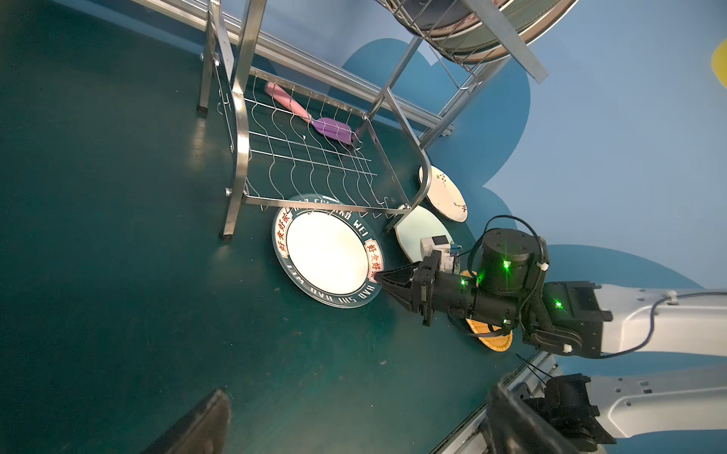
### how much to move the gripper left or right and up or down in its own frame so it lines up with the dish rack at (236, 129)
Left 11.5 cm, up 7.5 cm

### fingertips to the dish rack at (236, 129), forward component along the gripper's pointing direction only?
About 20.8 cm

